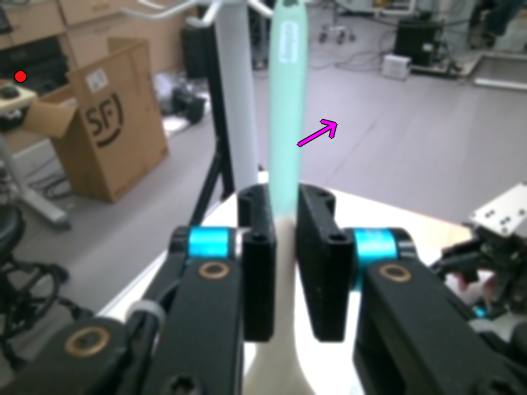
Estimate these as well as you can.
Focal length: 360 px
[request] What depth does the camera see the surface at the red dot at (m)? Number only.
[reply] 2.17
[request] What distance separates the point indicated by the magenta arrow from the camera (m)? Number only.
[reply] 2.37
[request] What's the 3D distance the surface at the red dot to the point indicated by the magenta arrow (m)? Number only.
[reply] 2.03
